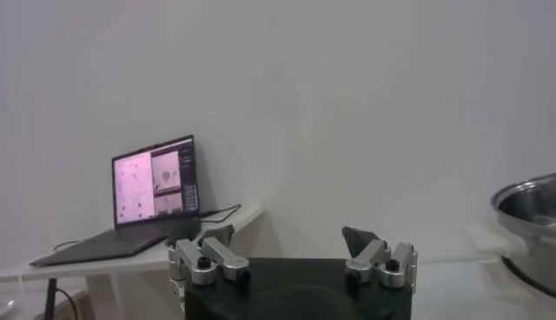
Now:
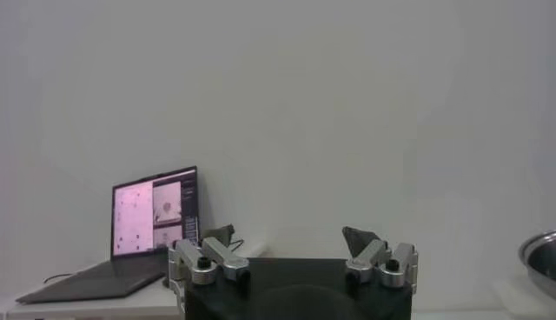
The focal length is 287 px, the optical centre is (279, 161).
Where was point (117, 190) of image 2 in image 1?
[116, 162]
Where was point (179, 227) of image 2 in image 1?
[178, 194]
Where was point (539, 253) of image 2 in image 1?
[511, 199]
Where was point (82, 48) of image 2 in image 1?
[70, 18]
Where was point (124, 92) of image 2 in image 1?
[117, 63]
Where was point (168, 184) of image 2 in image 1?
[165, 154]
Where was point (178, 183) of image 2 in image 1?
[175, 153]
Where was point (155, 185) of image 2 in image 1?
[153, 155]
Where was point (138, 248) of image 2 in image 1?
[140, 215]
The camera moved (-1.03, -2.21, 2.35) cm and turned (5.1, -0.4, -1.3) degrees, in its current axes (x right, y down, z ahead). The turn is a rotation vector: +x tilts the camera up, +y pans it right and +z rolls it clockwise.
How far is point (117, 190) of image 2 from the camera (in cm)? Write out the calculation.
In image 1: (116, 162)
Lens distortion: small
Without the rotation = (116, 162) rotated by (-5.1, 0.4, 1.3) degrees = (118, 184)
Parallax in y = 184 - 190 = -6 px, too small to triangulate
Depth by eye ~ 98.3 cm
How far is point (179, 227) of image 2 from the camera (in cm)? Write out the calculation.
In image 1: (178, 194)
Lens distortion: small
Without the rotation = (178, 194) rotated by (-5.1, 0.4, 1.3) degrees = (178, 218)
Parallax in y = 218 - 227 = -9 px, too small to triangulate
Depth by eye ~ 84.9 cm
